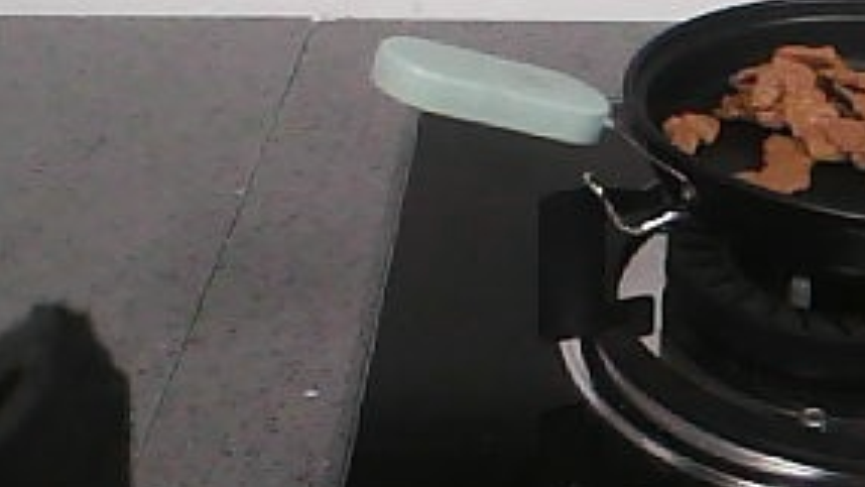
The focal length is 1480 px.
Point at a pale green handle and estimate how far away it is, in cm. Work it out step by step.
Position in the image: (437, 77)
Endpoints: (373, 62), (608, 119)
Span in pixels = √((608 - 373)² + (119 - 62)²) = 242 px
True span ≈ 6.4 cm
Distance from the camera = focal length · true span / span in pixels = 1480 · 6.4 / 242 = 39.1 cm
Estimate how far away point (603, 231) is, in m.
0.430
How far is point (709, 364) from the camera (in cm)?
43.9
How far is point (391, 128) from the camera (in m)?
0.613
